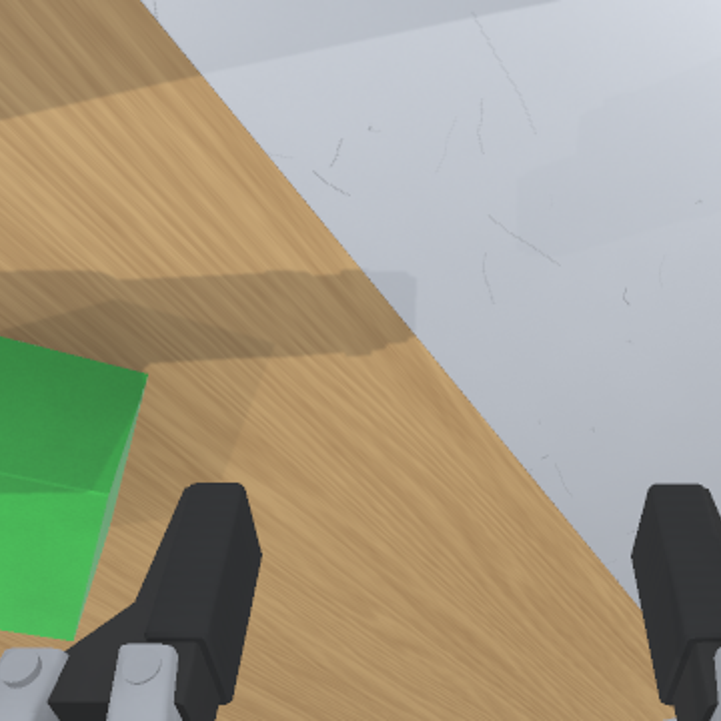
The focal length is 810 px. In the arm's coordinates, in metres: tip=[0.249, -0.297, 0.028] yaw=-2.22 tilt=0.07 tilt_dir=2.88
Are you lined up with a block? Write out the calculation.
Block: at (27, 487)
Spot straight below the gripper: (440, 284)
Error right in the image ≈ -0.084 m
Error up in the image ≈ -0.022 m
Image right, in the arm's axes = (cos(yaw), sin(yaw)) = (cos(-2.22), sin(-2.22)) = (-0.605, -0.797)
Image up, in the arm's axes = (-sin(yaw), cos(yaw)) = (0.797, -0.605)
Move = error right × image right + error up × image up = -0.084 × (-0.605, -0.797) + (-0.022) × (0.797, -0.605) = (0.033, 0.080) m
Goal = tip + move = (0.249, -0.297) + (0.033, 0.080) = (0.282, -0.217) m
Length of the move = √(0.033² + 0.080²) = 0.087 m
Lined up (within 0.02 m)? 0.087 ≥ 0.02, so no
